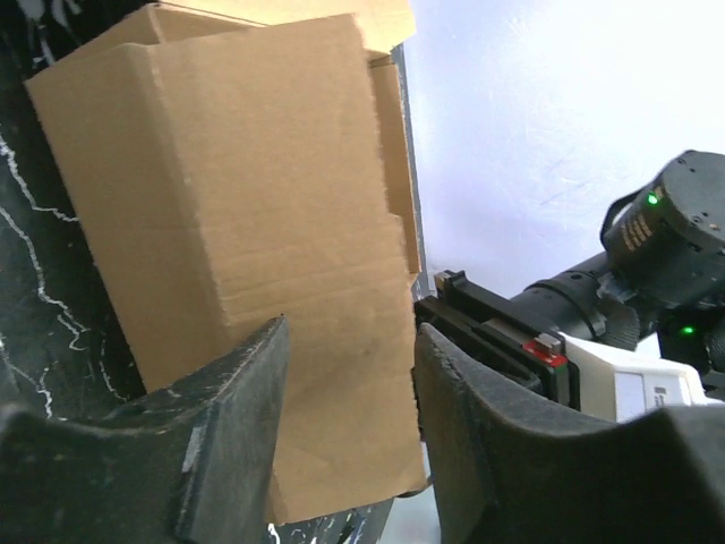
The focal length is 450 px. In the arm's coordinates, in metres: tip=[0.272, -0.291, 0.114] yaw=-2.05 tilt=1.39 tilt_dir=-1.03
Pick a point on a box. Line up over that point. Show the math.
Box: pixel (228, 146)
Spot straight below the gripper: (335, 331)
Gap right in the image ~ -0.036 m
Gap up in the image ~ 0.054 m
Image right, in the arm's axes = (cos(yaw), sin(yaw)) = (cos(-2.05), sin(-2.05)) = (-0.461, -0.887)
Image up, in the arm's axes = (-sin(yaw), cos(yaw)) = (0.887, -0.461)
Move = gap right * image right + gap up * image up = -0.036 * (-0.461, -0.887) + 0.054 * (0.887, -0.461) = (0.064, 0.007) m
Target = tip + move = (0.272, -0.291) + (0.064, 0.007) = (0.336, -0.284) m
Length of the move = sqrt(0.064**2 + 0.007**2) = 0.064 m
Lined up to begin with (within 0.02 m)? 0.064 >= 0.02, so no
